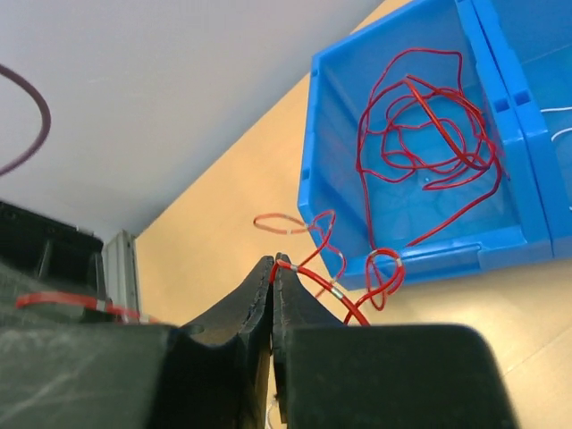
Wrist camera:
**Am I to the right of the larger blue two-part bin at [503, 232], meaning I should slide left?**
nope

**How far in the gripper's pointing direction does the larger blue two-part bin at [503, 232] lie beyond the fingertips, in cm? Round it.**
about 6 cm

